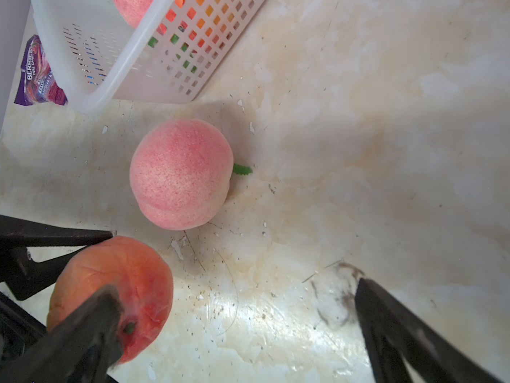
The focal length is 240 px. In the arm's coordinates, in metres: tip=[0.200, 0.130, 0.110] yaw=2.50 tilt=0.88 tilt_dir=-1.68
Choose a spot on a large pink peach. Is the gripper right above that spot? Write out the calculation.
Large pink peach: at (180, 170)
Where the gripper would land: (311, 265)
Error right in the picture ≈ -0.060 m
Error up in the picture ≈ 0.059 m
Picture right, in the arm's axes = (cos(yaw), sin(yaw)) = (cos(2.50), sin(2.50)) = (-0.801, 0.598)
Picture up, in the arm's axes = (-sin(yaw), cos(yaw)) = (-0.598, -0.801)
Move = error right × picture right + error up × picture up = -0.060 × (-0.801, 0.598) + 0.059 × (-0.598, -0.801) = (0.013, -0.083) m
Goal = tip + move = (0.200, 0.130) + (0.013, -0.083) = (0.213, 0.047) m
Distance to move = √(0.013² + (-0.083)²) = 0.084 m
Lined up (within 0.02 m)? 0.084 ≥ 0.02, so no
